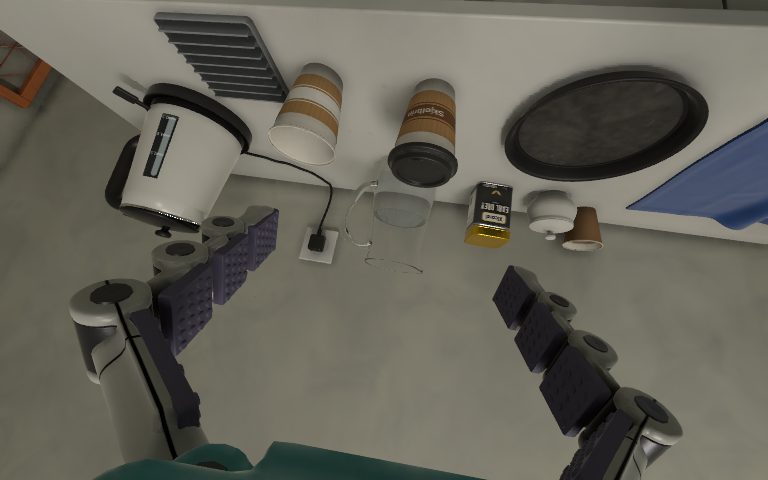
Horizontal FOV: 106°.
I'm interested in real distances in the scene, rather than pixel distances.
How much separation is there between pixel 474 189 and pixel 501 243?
127mm

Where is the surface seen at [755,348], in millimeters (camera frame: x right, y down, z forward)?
(740, 216, 584)

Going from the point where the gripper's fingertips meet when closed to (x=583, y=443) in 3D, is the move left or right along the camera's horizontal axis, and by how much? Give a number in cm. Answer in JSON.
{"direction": "right", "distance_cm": 5.4}

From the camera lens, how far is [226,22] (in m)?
0.344

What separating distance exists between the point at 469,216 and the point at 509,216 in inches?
3.15

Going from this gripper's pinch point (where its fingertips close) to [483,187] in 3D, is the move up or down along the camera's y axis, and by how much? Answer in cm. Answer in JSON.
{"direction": "up", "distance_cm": 11.5}

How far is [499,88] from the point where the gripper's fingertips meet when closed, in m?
0.336

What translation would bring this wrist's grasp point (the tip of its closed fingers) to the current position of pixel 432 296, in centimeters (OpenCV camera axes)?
(10.7, 12.1, 52.3)

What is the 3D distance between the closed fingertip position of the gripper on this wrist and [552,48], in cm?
32.2

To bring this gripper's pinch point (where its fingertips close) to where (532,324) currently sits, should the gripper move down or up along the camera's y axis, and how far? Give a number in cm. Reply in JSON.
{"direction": "down", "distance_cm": 2.6}

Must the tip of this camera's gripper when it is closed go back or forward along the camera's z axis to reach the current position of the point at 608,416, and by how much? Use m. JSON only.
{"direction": "back", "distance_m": 0.071}

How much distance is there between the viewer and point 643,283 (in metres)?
0.638

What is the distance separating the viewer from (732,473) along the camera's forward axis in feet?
1.748

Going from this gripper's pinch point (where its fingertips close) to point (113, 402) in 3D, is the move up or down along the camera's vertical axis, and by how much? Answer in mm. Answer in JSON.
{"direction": "down", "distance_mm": 24}

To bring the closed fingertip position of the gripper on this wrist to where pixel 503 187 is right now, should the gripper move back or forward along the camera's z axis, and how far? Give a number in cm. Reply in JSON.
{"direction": "forward", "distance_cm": 44.7}

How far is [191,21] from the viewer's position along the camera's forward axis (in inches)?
14.26

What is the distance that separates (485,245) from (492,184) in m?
0.129

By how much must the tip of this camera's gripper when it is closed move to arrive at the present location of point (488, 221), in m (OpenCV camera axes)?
(0.202, -0.045, 0.427)

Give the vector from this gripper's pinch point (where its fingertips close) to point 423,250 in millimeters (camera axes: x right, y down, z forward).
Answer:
(91, 17, 556)

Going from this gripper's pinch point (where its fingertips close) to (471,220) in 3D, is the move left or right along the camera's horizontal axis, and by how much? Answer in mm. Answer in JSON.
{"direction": "right", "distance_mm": 176}
